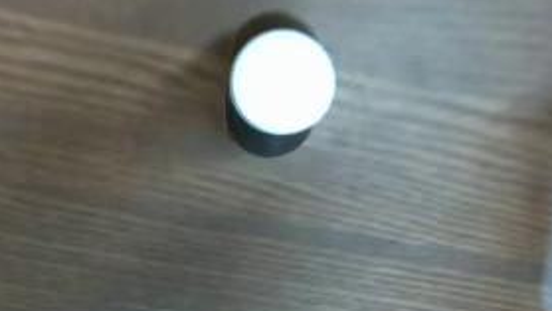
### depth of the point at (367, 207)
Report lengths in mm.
It's 299 millimeters away.

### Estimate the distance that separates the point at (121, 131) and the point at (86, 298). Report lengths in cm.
Roughly 7.7 centimeters.

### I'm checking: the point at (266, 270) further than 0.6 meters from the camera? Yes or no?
No

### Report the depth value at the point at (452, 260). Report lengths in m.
I'd estimate 0.304 meters.

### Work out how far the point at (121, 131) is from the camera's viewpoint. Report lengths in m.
0.290 meters from the camera.

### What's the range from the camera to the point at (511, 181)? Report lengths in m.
Approximately 0.302 meters.

